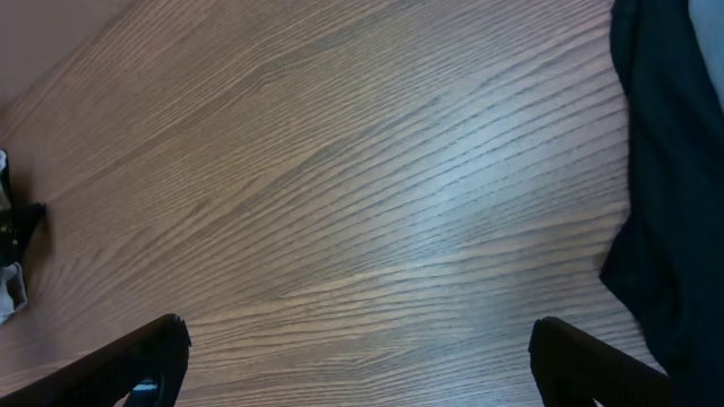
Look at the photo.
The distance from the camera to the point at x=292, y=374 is 360 mm.
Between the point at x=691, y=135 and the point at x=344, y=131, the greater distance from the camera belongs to the point at x=344, y=131.
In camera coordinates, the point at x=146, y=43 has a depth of 419 mm.
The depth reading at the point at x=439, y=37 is 295 mm.
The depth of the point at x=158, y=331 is 82 mm.
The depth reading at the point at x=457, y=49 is 290 mm.
